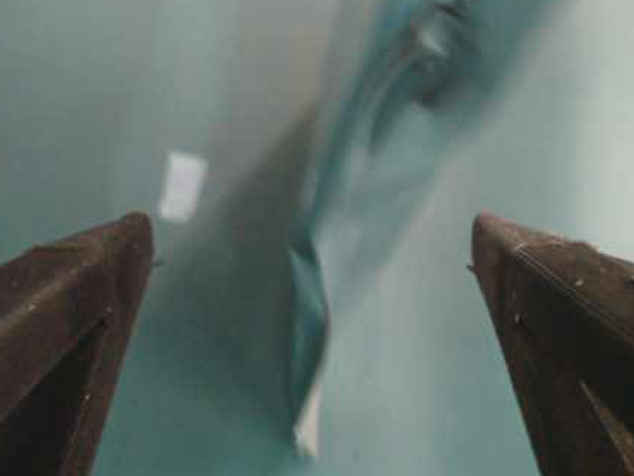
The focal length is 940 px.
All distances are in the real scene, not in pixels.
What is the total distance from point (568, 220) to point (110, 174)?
0.106m

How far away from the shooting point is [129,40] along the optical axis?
0.213 m

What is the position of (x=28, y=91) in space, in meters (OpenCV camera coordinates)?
(-0.062, -0.031, 0.202)

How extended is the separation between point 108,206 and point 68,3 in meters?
0.053

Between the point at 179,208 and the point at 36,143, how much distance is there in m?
0.033

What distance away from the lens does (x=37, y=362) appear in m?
0.101

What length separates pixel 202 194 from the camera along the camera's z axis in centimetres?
20.2

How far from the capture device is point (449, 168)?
0.223m

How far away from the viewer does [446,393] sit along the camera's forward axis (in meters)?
0.194

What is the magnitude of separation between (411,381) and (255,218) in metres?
0.047

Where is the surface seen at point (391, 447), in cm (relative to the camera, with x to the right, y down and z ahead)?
(1.5, 4.1, 18.7)

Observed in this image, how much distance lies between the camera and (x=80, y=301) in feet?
0.378

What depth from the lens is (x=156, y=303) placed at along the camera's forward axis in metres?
0.194

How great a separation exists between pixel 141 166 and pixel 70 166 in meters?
0.015

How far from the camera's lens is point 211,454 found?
182 millimetres

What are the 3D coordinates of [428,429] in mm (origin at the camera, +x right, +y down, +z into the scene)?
(22, 38, 190)

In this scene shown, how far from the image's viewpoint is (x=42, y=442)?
0.118 m

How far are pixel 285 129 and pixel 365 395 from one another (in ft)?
0.203
